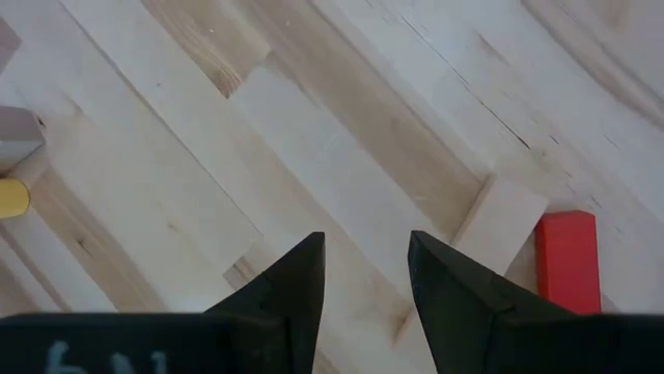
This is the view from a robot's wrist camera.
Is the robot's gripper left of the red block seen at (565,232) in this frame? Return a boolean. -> True
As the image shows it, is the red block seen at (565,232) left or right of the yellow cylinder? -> right
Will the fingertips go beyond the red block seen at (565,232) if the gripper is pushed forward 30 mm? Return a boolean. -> False
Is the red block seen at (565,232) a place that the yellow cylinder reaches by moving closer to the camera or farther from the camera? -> closer
